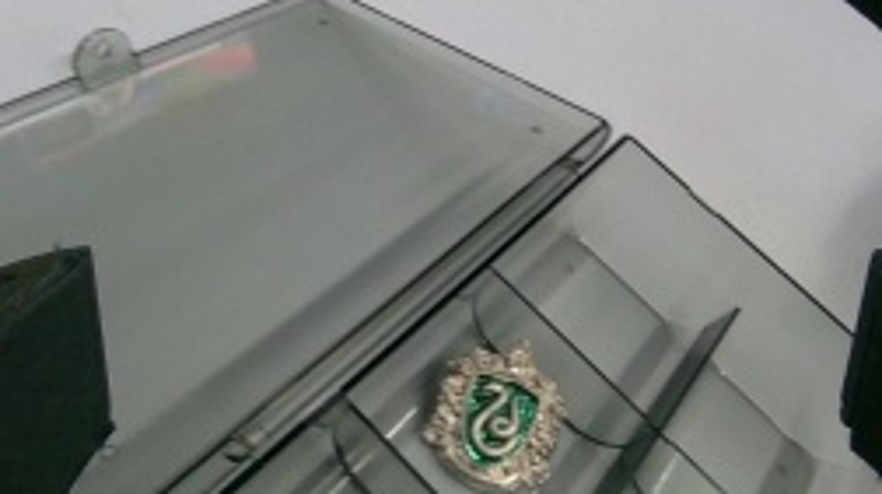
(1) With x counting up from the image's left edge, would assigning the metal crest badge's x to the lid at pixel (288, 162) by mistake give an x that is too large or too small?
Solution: Too large
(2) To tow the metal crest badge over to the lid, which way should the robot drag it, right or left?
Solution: Left
